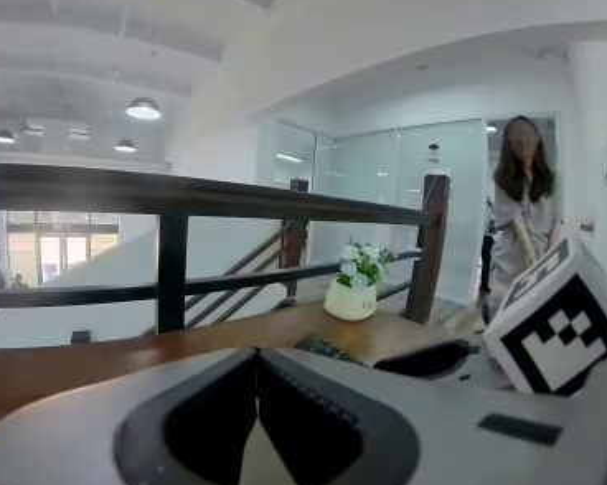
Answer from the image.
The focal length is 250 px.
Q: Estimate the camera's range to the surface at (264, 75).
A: 272.8 cm
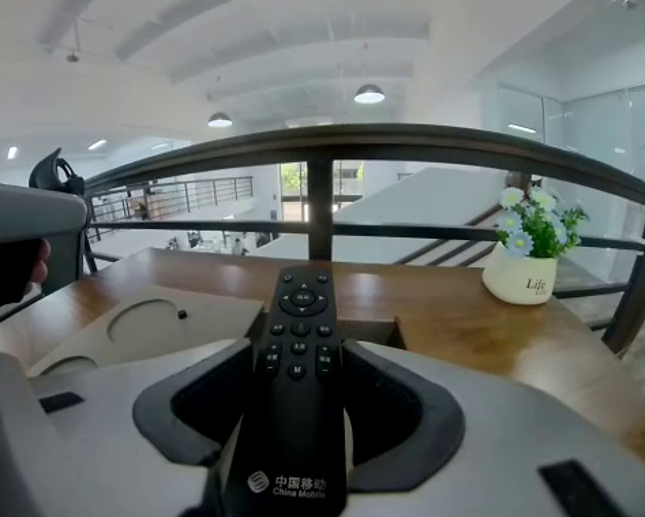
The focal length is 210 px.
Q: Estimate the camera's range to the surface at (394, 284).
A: 35.0 cm
